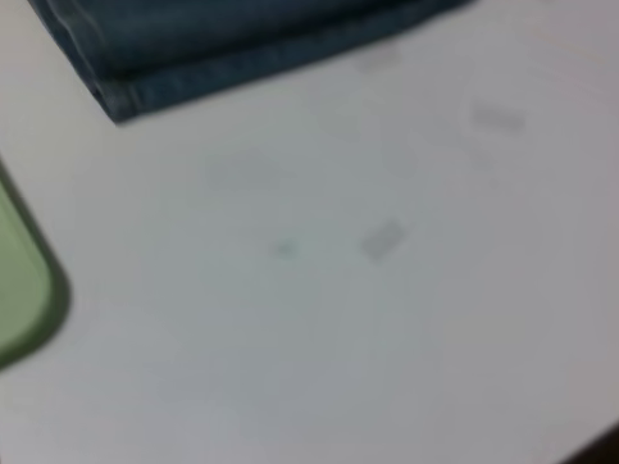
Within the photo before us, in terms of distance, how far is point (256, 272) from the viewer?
326 millimetres

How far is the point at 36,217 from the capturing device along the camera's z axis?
32.9 centimetres

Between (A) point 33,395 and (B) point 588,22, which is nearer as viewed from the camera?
(A) point 33,395

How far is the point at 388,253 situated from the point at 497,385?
70 millimetres

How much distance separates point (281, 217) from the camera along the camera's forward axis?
0.34m

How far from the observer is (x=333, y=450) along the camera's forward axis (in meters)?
0.29

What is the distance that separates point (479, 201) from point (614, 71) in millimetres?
105

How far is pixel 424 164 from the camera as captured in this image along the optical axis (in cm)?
36.1

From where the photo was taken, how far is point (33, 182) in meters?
0.34

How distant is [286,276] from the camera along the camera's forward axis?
0.33m

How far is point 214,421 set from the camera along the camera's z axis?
29.3 cm

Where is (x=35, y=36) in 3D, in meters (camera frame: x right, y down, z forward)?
(-0.136, -0.097, 0.386)

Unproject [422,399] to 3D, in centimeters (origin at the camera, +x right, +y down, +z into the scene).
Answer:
(4.4, 6.5, 30.5)

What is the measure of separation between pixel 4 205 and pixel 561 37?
0.28 meters

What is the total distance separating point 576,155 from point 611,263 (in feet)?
0.18

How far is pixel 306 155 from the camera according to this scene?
1.173ft

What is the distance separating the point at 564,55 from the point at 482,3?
0.05 metres

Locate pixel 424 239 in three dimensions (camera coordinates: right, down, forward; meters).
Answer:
(0.050, 0.003, 0.342)

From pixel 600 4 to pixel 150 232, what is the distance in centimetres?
26.0

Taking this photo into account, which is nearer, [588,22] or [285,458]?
[285,458]
